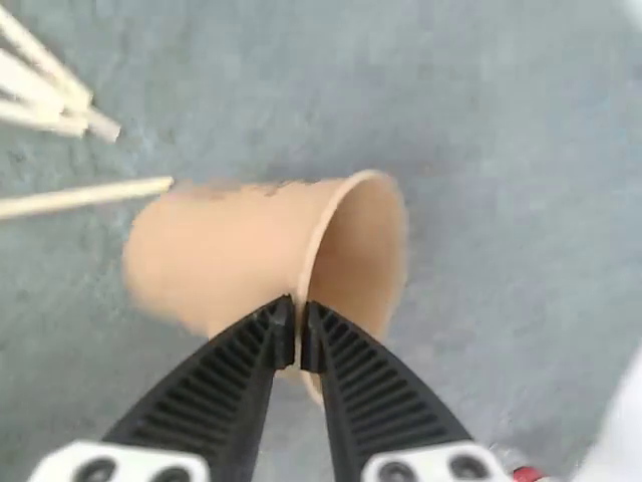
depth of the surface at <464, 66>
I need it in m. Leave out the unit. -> 0.336
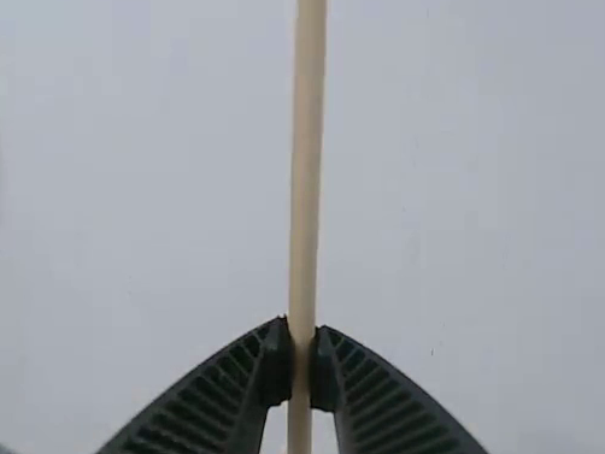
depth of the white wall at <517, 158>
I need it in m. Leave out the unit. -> 0.278
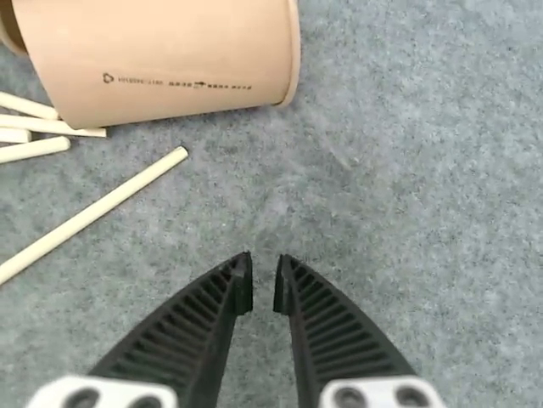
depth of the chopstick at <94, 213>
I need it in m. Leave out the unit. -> 0.153
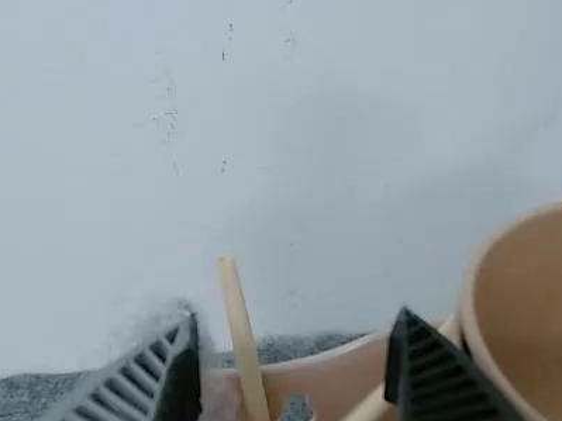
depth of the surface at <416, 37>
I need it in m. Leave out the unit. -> 0.285
